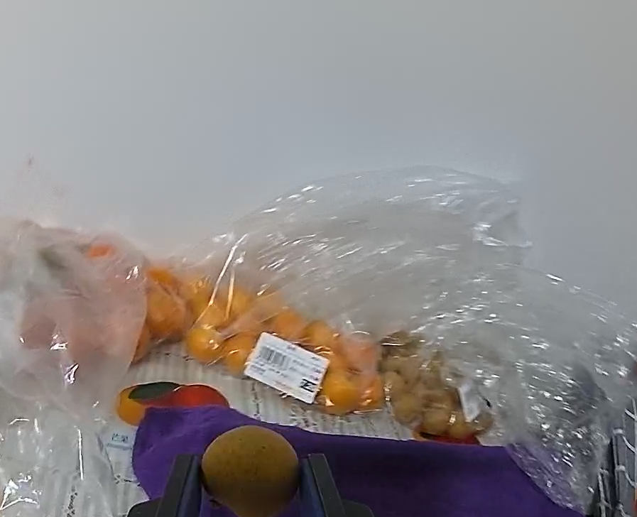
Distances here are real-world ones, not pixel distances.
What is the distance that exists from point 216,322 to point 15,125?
0.782 feet

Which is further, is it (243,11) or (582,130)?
(582,130)

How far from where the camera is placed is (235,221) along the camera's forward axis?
1.163ft

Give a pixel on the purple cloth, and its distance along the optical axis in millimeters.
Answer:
(434, 502), 287 millimeters

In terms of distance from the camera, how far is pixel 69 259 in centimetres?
25.4

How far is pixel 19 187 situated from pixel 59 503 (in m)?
0.268

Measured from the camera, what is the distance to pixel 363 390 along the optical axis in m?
0.338

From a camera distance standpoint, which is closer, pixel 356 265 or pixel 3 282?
pixel 3 282

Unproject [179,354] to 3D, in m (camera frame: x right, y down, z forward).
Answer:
(-0.109, 0.074, 0.327)

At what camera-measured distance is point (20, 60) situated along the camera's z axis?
0.852ft

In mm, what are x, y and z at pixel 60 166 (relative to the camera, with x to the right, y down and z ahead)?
(-208, -87, 315)

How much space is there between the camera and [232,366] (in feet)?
1.063

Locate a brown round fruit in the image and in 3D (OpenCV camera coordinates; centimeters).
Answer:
(249, 481), at (-1.7, 5.7, 10.1)

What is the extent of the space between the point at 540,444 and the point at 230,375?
0.930 ft

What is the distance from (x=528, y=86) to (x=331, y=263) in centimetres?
24.9

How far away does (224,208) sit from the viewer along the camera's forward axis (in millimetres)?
362

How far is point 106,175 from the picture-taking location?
32.9cm

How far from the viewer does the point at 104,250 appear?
1.031 ft

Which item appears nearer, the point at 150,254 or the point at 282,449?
the point at 282,449
